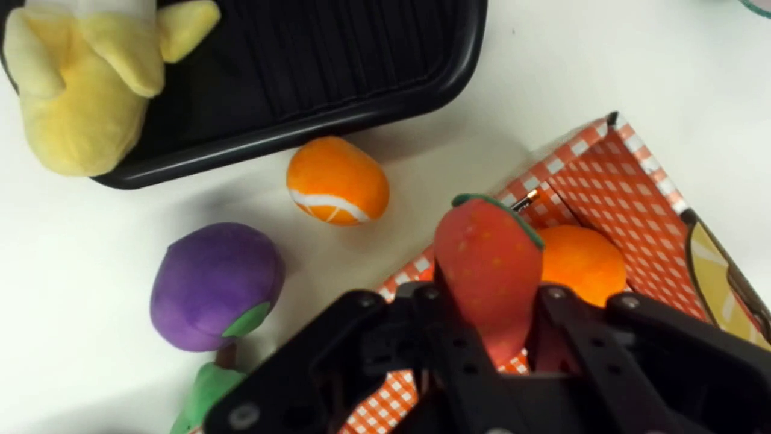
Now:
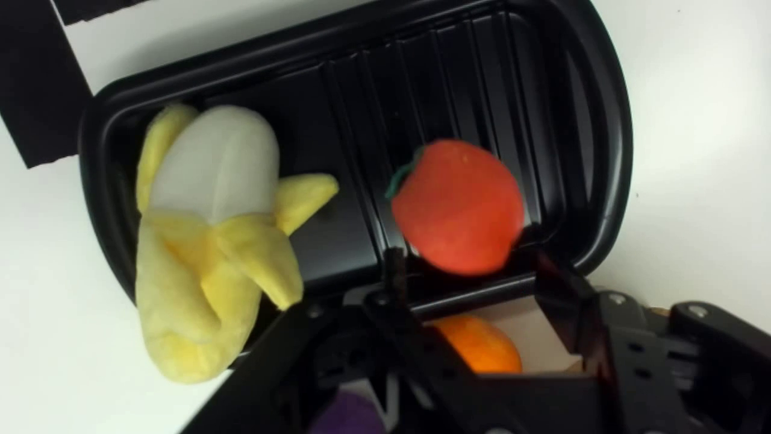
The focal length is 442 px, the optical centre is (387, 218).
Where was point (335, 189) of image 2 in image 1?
[216, 16]
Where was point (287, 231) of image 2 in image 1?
[173, 56]
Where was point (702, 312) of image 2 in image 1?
on the gripper
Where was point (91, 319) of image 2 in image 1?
[11, 152]
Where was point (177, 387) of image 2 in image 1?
[92, 224]
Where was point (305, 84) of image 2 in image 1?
out of view
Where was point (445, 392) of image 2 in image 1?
on the gripper
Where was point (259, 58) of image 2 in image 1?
out of view
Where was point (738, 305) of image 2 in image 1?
hidden
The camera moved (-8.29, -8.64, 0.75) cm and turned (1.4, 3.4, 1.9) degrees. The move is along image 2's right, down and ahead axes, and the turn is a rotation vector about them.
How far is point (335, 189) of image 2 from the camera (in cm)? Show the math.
In image 1: (216, 16)
Lens distortion: small
Corrected for the turn = (216, 16) rotated by (-1.4, -3.4, -1.9) degrees = (181, 30)
Parallax in y = 30 - 189 = -159 px
Pixels from centre = 30 - 218 = -188 px
Depth = (focal length · move down - pixels from centre · move ahead) / parallax = (442 · (-8.64) - (-188) · 0.75) / (-159) = (-3818.88 - (-141)) / (-159) = -3677.88 / (-159) = 23.1 cm
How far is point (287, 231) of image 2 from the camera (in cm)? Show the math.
In image 1: (173, 56)
Lens distortion: small
Corrected for the turn = (173, 56) rotated by (-1.4, -3.4, -1.9) degrees = (136, 71)
Parallax in y = 71 - 231 = -160 px
Pixels from centre = 71 - 218 = -147 px
Depth = (focal length · move down - pixels from centre · move ahead) / parallax = (442 · (-8.64) - (-147) · 0.75) / (-160) = (-3818.88 - (-110.25)) / (-160) = -3708.63 / (-160) = 23.2 cm
